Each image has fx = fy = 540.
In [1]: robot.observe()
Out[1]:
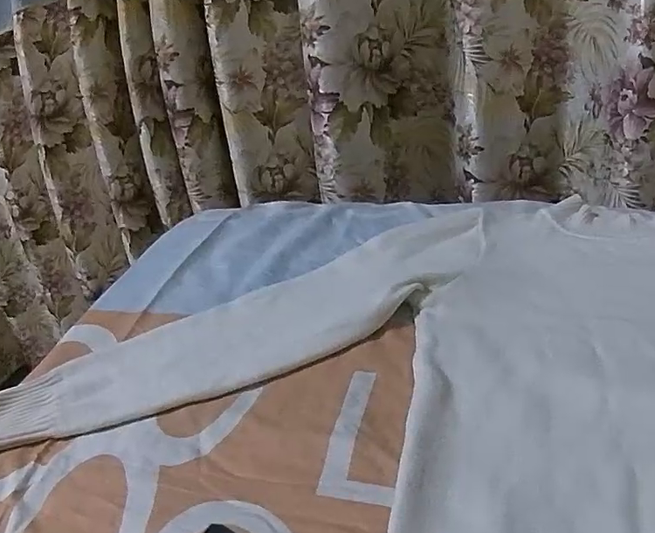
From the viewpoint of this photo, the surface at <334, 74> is 71.7 cm away.
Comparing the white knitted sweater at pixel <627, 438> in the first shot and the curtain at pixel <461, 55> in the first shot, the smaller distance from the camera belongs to the white knitted sweater.
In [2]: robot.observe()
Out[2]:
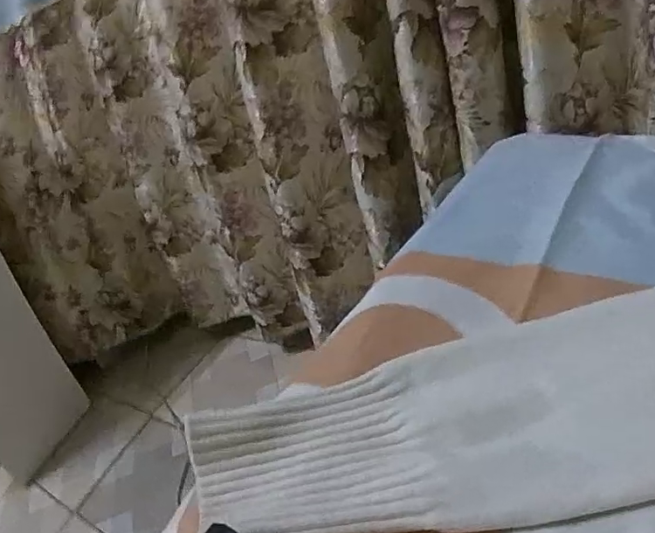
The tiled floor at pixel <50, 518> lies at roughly 100.9 cm from the camera.
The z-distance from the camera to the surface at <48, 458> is 118.0 cm.
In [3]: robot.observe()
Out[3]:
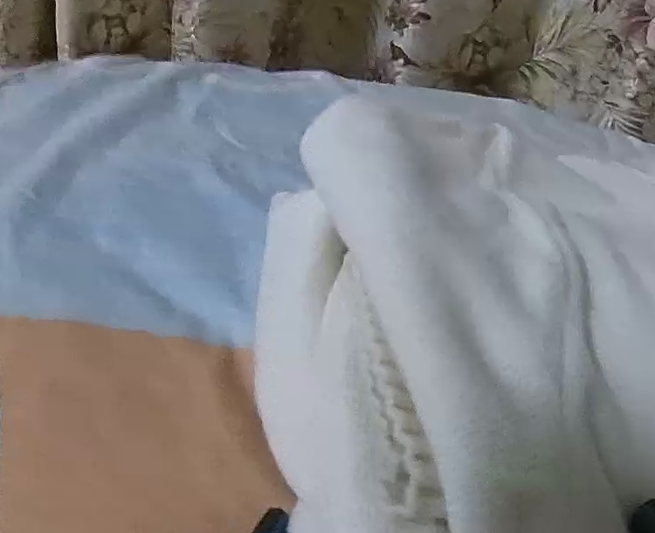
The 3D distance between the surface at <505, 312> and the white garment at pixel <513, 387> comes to 1.8 cm.
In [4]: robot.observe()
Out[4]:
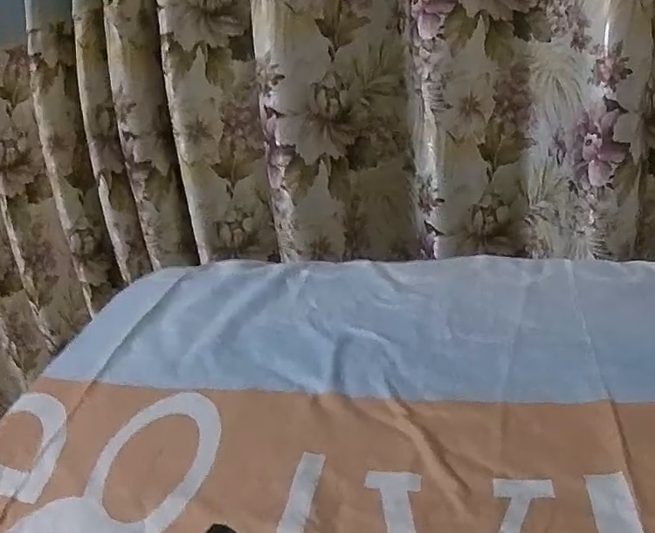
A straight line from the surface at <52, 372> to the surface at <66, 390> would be 4.5 cm long.
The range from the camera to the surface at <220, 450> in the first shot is 32.9 cm.
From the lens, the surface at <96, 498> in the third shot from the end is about 102.0 cm away.
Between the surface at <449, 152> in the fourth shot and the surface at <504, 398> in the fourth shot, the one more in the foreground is the surface at <504, 398> in the fourth shot.
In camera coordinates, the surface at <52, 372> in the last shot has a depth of 48.5 cm.
